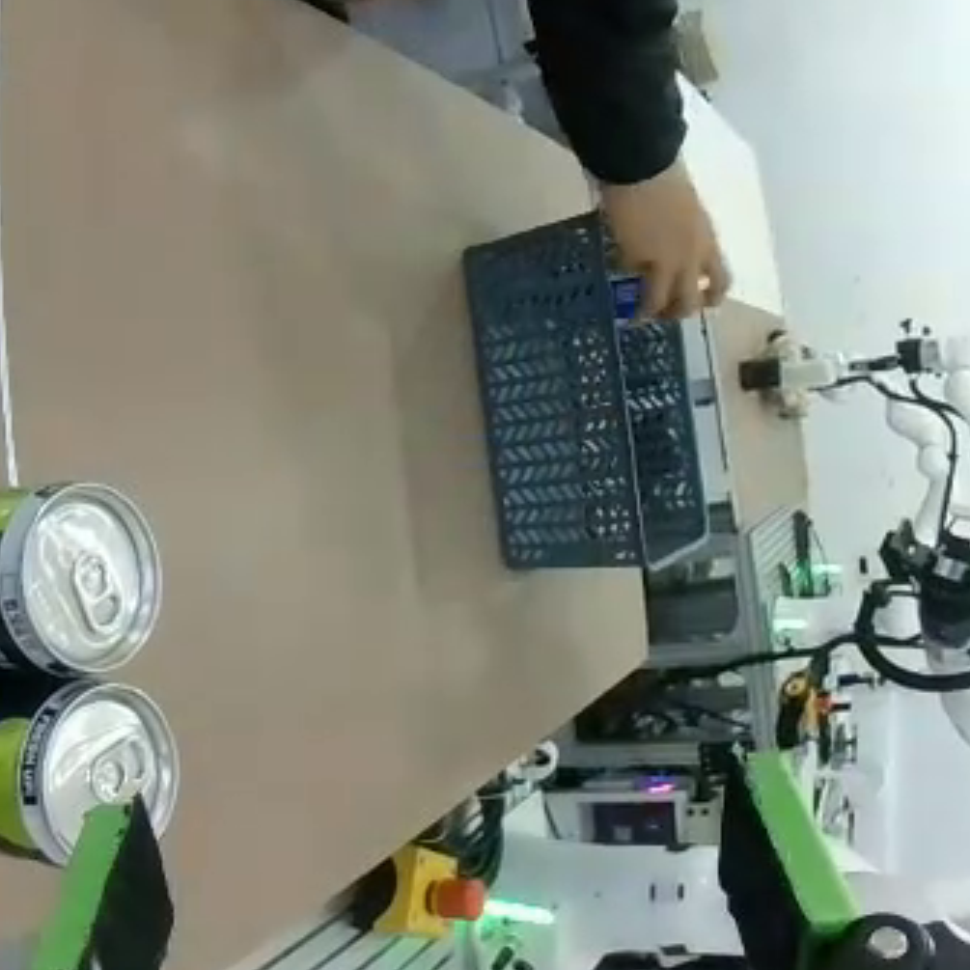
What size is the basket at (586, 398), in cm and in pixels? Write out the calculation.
Physical size ≈ 28.0 cm
Opposite edges: (562, 224), (609, 566)
Size in the image = √((609 - 562)² + (566 - 224)²) = 345 px
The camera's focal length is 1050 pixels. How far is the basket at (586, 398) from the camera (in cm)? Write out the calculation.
Depth = focal length × physical size / size in the image = 1050 × 28.0 / 345 = 85.2 cm
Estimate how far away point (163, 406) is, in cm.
54.0
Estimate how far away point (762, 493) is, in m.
2.558
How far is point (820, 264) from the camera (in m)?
3.932
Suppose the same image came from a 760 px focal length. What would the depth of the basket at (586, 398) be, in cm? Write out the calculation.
Depth = focal length × physical size / size in the image = 760 × 28.0 / 345 = 61.7 cm
